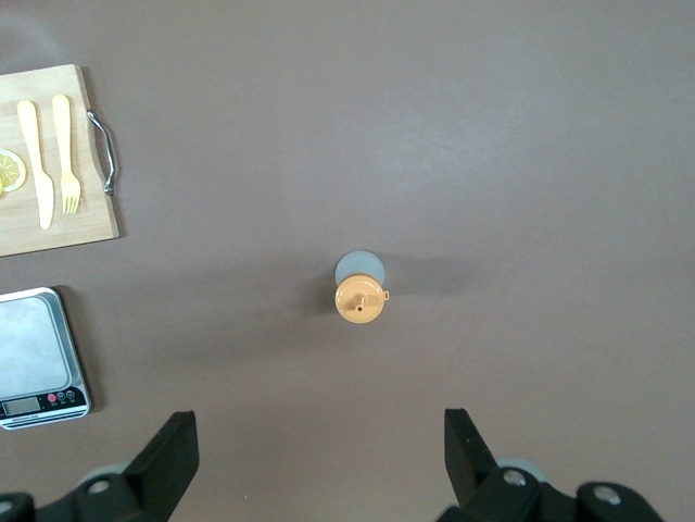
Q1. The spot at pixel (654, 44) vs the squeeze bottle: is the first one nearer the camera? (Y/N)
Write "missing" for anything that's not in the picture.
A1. N

